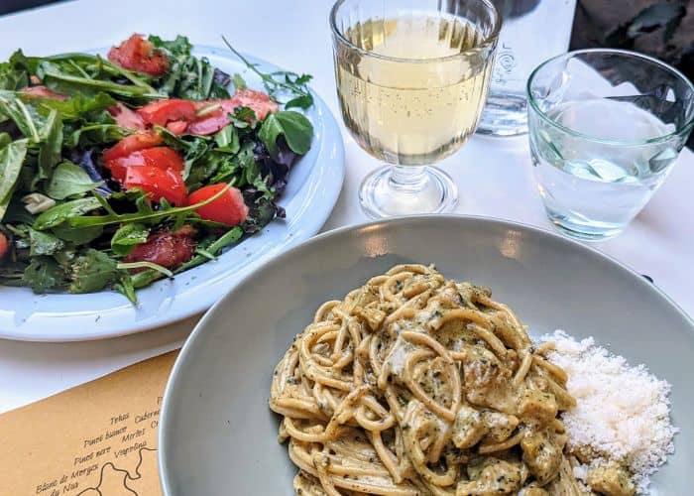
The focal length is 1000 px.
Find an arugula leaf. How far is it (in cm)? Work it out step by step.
Position in the image: (133, 216)
Endpoints: (34, 224), (228, 188)
Apparent size = √((228 − 34)² + (224 − 188)²) = 197 px
Physical size ≈ 9.9 cm
Distance = focal length × physical size / apparent size = 1000 × 9.9 / 197 = 50.3 cm
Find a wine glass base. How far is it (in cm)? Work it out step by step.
Position in the image: (407, 194)
Endpoints: (359, 194), (457, 190)
Apparent size = √((457 − 359)² + (194 − 190)²) = 98 px
Physical size ≈ 5.4 cm
Distance = focal length × physical size / apparent size = 1000 × 5.4 / 98 = 55.1 cm
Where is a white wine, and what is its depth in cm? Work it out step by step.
Position in the image: (412, 85)
Endpoints: (349, 127), (482, 40)
Apparent size = √((482 − 349)² + (127 − 40)²) = 159 px
Physical size ≈ 7.9 cm
Distance = focal length × physical size / apparent size = 1000 × 7.9 / 159 = 49.7 cm
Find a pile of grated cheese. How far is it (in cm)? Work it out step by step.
Position in the image: (614, 408)
Endpoints: (558, 330), (657, 465)
Apparent size = √((657 − 558)² + (465 − 330)²) = 167 px
Physical size ≈ 7.1 cm
Distance = focal length × physical size / apparent size = 1000 × 7.1 / 167 = 42.5 cm
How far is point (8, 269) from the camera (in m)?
0.49
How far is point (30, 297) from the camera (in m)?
0.47
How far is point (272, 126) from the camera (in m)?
0.55
